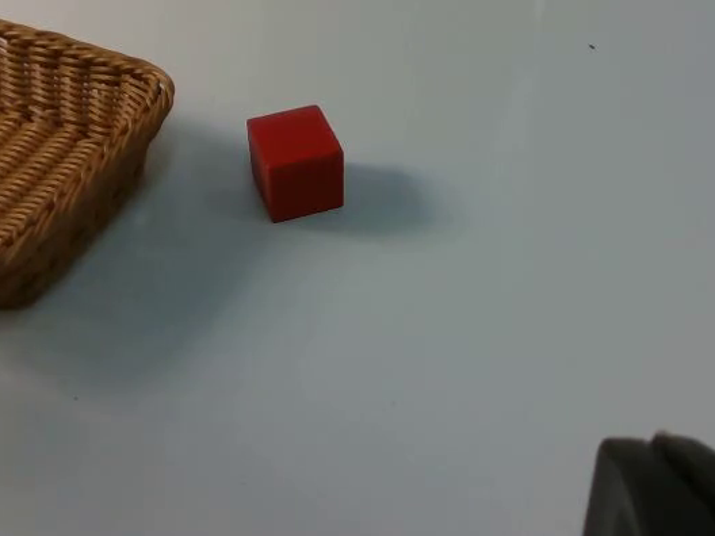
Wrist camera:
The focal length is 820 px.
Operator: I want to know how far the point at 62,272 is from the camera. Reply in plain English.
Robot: In this image, the depth of the point at 62,272 is roughly 504 mm.
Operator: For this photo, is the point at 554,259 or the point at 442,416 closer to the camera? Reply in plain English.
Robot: Of the point at 554,259 and the point at 442,416, the camera is closer to the point at 442,416.
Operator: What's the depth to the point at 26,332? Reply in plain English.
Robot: In this image, the depth of the point at 26,332 is roughly 474 mm.
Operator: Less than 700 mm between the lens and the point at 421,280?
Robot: Yes
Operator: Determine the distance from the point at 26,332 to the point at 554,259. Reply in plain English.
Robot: A straight line from the point at 26,332 to the point at 554,259 would be 319 mm long.
